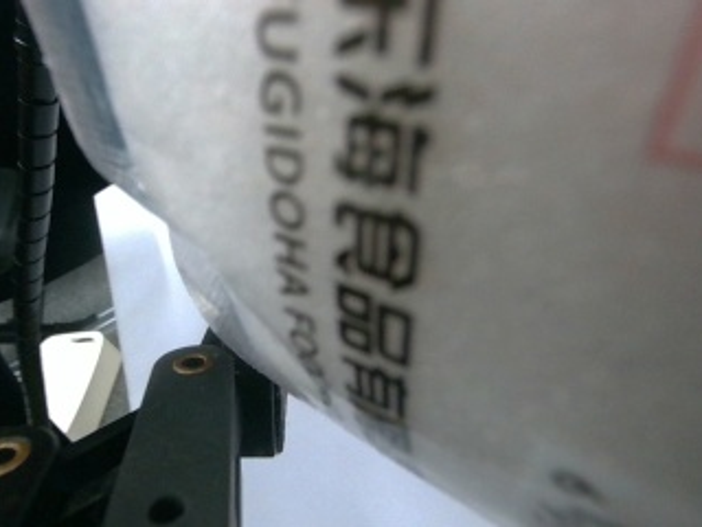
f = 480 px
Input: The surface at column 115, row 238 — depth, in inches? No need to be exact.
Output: It's roughly 13 inches from the lens.
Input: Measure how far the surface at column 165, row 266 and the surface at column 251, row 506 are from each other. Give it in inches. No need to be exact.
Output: About 6 inches, straight-line.
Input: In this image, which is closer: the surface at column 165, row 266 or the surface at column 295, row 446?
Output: The nearer one is the surface at column 295, row 446.
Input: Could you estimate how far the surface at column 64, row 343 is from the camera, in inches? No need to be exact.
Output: I'd say 44 inches.
